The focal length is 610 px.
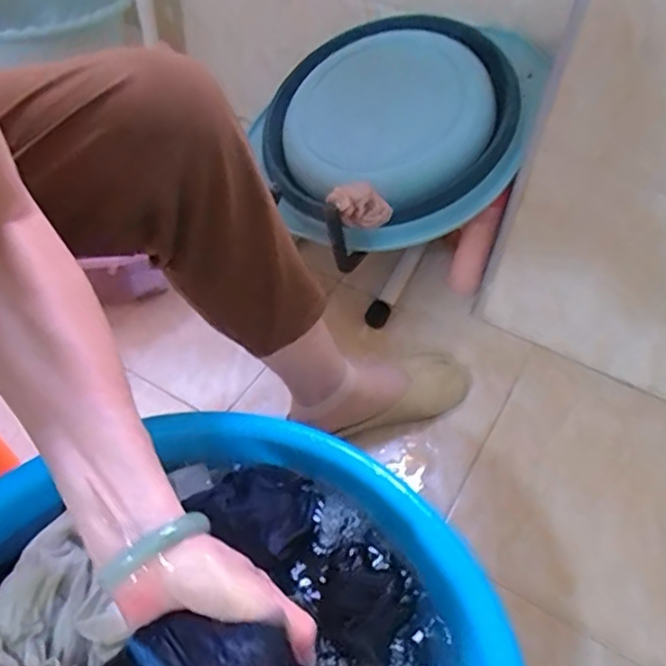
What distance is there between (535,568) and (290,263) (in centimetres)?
43.2

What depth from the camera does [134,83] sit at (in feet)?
1.33

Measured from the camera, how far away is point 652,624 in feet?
2.00

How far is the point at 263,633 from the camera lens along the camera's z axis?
32.7 centimetres

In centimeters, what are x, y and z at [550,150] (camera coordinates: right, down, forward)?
(23.4, -19.7, 65.4)

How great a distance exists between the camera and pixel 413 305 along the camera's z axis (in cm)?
86.0

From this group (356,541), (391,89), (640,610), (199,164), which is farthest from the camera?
(391,89)

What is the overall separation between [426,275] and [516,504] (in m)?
0.35

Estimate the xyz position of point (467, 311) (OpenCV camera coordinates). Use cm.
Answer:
(19.6, -3.1, 88.6)

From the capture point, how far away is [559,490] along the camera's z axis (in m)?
0.70

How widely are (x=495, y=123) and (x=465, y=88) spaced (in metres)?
0.06

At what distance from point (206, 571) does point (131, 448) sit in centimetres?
8.2

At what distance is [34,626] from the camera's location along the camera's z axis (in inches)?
18.21

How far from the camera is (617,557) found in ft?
2.13

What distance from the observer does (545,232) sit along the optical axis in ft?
2.37

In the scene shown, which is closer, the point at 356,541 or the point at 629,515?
the point at 356,541

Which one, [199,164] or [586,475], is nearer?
[199,164]

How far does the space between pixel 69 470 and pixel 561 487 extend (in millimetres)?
554

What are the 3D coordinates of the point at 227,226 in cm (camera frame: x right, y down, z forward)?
(-8.2, -8.4, 47.4)

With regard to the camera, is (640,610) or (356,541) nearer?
(356,541)

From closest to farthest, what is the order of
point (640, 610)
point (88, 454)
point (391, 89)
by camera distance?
point (88, 454), point (640, 610), point (391, 89)

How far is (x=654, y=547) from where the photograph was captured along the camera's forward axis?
64.3 centimetres

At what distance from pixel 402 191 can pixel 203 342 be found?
344 millimetres
